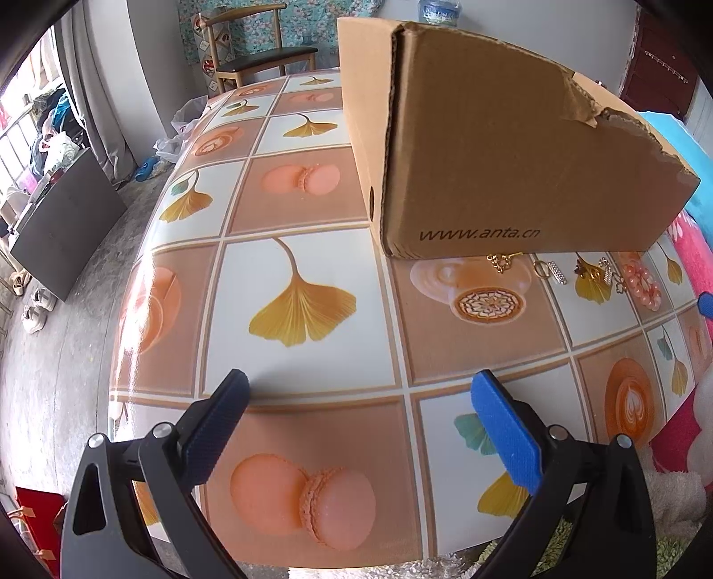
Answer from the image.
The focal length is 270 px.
range to the point at (365, 284) (inches): 5.5
d(the point at (342, 368), the point at (542, 174)) (inches): 5.0
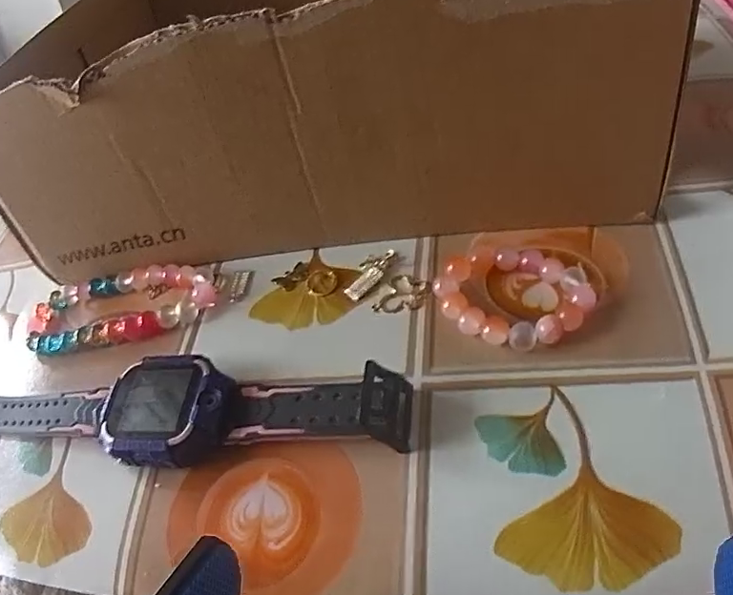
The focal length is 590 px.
range to the point at (686, 304) (inches): 7.3
d(the point at (423, 250), the point at (306, 420)) (inches): 3.4
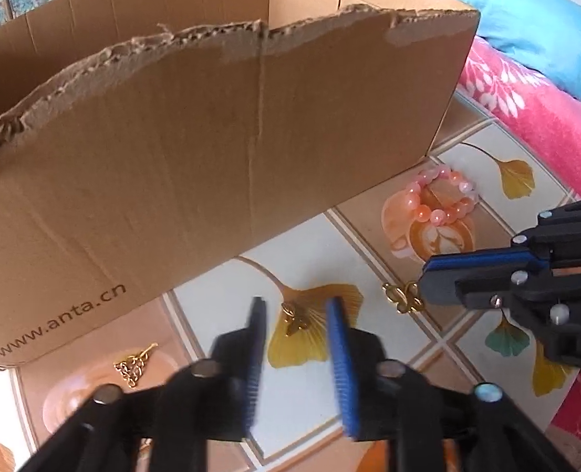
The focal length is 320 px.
range to the point at (174, 190) (inches): 4.0
d(the point at (174, 190), the point at (239, 102)) (inches): 1.4
